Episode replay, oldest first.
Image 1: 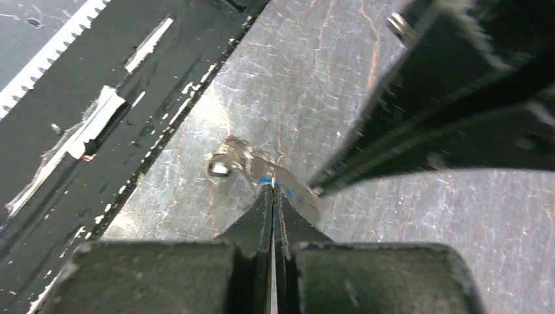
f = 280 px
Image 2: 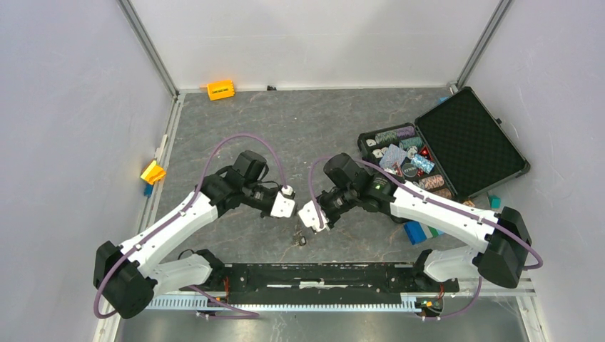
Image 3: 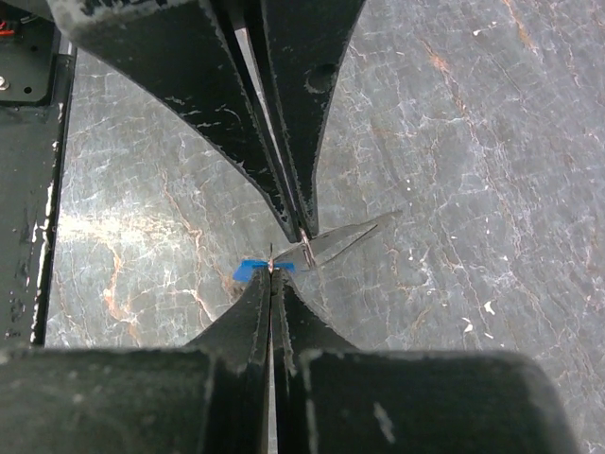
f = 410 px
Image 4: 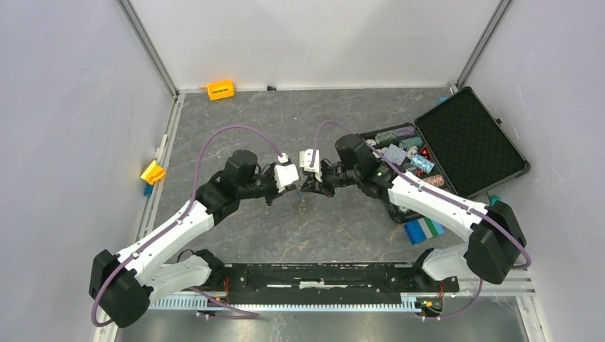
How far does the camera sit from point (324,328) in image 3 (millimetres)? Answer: 90
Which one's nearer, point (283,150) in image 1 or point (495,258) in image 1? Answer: point (283,150) in image 1
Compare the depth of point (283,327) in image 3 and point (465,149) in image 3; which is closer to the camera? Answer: point (283,327) in image 3
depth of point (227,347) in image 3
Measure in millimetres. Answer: 77
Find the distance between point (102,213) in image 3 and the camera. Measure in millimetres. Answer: 317
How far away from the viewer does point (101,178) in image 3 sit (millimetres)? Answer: 324
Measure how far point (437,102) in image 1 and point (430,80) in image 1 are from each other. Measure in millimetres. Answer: 8
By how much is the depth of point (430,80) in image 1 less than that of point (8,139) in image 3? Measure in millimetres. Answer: 235
